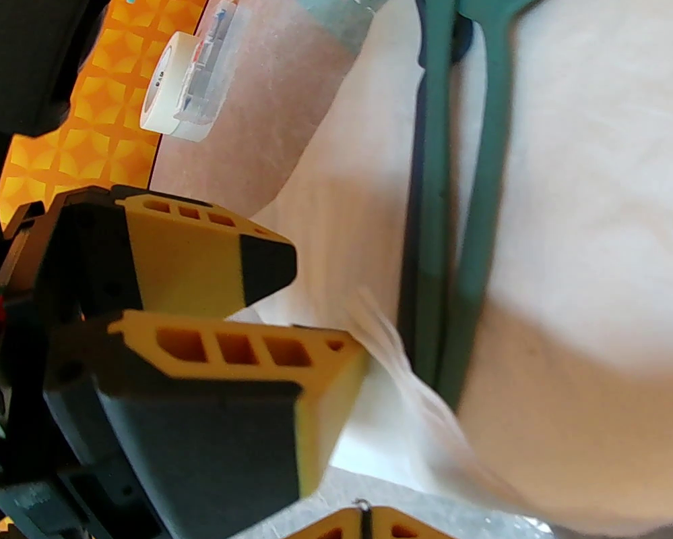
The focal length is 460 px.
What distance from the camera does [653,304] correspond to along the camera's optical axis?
0.255 feet

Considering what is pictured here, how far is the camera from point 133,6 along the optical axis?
1.667 feet

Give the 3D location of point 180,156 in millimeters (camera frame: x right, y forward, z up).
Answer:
(-149, 405, 108)

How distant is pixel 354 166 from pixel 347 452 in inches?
4.03

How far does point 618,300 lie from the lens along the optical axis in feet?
0.278

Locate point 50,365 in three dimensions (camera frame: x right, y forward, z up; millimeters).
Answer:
(-51, 67, -16)

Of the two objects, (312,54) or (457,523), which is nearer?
(457,523)

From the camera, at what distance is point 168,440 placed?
2.77 inches

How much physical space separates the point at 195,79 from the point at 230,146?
0.136 meters

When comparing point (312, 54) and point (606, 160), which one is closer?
point (606, 160)

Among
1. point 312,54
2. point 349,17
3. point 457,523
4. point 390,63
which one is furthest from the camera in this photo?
point 312,54

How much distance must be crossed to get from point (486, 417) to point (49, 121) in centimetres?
12.1

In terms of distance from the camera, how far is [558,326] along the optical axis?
0.096 m

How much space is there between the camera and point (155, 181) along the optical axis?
0.483 metres

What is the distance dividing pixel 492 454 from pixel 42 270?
0.120 metres

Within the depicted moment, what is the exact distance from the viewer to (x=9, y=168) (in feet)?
1.469

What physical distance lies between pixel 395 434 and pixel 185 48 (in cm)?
43.2

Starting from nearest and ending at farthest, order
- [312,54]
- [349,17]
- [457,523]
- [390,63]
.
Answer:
1. [457,523]
2. [390,63]
3. [349,17]
4. [312,54]

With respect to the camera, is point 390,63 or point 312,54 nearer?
point 390,63

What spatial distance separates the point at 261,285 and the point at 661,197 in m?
0.128

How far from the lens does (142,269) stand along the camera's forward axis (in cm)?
14.0

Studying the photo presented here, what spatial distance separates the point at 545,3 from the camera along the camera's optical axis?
0.108 meters

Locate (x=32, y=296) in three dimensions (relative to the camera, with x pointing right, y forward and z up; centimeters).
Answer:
(-6.3, 7.7, -0.5)
